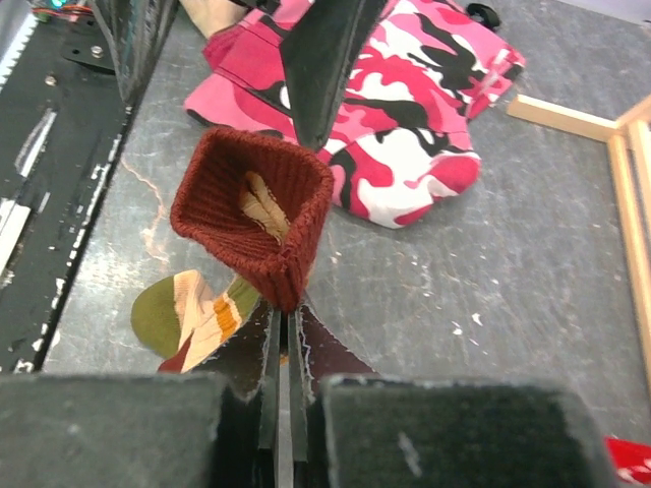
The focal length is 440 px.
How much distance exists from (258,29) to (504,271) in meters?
0.34

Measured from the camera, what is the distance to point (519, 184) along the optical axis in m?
0.50

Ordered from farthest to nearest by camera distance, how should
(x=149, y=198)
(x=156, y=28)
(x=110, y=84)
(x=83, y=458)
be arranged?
(x=110, y=84)
(x=149, y=198)
(x=156, y=28)
(x=83, y=458)

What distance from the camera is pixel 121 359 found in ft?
1.06

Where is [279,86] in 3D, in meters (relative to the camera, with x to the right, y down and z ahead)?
(-0.045, -0.151, 0.420)

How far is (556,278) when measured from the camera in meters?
0.46

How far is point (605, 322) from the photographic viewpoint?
45.4cm

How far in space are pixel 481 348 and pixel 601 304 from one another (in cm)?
15.0

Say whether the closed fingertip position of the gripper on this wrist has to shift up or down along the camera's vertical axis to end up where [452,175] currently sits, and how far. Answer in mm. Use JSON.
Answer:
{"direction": "up", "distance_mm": 79}

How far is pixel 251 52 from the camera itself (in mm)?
421

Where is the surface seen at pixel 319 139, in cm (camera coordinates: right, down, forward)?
(-0.3, -4.8, 20.2)

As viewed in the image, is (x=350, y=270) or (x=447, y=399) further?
(x=350, y=270)

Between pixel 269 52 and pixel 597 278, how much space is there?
404 millimetres

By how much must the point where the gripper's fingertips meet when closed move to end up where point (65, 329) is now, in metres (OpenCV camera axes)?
(-0.185, 0.049, 0.171)

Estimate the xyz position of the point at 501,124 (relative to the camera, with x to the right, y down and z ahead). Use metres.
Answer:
(0.204, -0.139, 0.527)

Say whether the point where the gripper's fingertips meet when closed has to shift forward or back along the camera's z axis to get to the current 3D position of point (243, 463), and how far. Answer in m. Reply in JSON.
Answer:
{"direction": "back", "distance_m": 0.097}

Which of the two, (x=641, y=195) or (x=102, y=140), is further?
(x=641, y=195)

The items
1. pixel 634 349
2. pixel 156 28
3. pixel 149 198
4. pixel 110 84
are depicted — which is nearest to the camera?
pixel 156 28

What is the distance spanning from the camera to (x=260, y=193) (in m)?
0.14

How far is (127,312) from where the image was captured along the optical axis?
1.106 feet

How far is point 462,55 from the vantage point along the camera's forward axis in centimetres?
48.6

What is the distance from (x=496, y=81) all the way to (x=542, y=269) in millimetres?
233

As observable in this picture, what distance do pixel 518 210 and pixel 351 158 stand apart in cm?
20.0

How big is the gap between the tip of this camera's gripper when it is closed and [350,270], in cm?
25.7

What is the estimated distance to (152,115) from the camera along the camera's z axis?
1.349 ft

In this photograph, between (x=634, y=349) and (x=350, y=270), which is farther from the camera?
(x=634, y=349)

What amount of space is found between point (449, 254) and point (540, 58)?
337 millimetres
